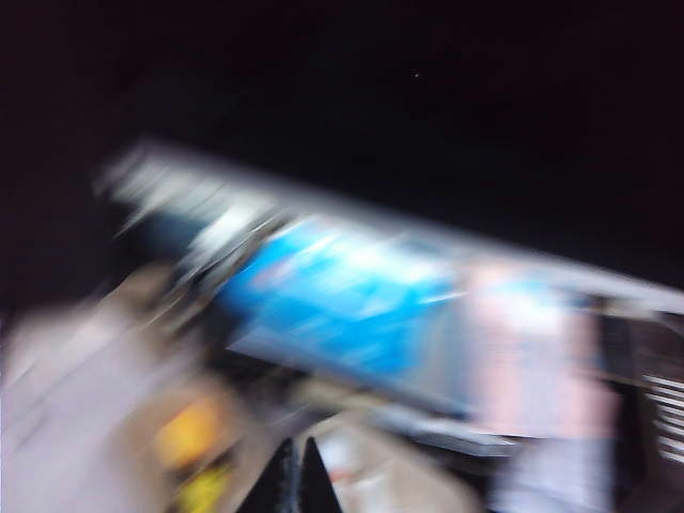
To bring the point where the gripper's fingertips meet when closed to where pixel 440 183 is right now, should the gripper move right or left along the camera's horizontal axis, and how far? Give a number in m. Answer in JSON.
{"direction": "right", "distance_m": 0.092}

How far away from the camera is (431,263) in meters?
0.545

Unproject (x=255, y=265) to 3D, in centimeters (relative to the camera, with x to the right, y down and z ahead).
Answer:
(-10.1, 1.2, 53.3)

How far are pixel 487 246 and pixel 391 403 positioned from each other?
199 mm

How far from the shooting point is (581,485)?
43.0 centimetres

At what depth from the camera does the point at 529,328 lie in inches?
17.65

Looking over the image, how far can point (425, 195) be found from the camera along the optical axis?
17.35 inches

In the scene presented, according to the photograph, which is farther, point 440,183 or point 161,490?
point 161,490

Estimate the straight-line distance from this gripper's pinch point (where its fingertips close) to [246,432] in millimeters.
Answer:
497

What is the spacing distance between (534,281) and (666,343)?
20.1cm

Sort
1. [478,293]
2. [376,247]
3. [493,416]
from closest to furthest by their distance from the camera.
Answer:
[493,416]
[478,293]
[376,247]

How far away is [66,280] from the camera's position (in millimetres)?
568

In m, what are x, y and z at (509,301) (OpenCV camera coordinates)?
(0.156, 0.045, 0.471)

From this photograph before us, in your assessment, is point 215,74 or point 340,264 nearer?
point 215,74

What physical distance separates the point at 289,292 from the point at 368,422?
6.56 inches

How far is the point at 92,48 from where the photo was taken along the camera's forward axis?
0.423 meters

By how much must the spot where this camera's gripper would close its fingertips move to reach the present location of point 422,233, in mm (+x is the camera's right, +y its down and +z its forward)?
(79, -57, 358)

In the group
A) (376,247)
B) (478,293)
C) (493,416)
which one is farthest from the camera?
(376,247)

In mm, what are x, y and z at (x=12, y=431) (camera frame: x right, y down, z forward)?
(-377, 198, 546)

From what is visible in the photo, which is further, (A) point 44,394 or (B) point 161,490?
(A) point 44,394

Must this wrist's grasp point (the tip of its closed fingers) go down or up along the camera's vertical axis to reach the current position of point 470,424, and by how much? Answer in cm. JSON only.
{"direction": "down", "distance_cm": 12.2}

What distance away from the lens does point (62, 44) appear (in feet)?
1.360

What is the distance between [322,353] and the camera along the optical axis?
490 mm

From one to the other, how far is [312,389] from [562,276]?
0.906ft

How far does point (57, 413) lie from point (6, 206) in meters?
0.245

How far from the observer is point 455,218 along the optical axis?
1.450ft

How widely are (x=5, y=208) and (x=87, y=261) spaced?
98mm
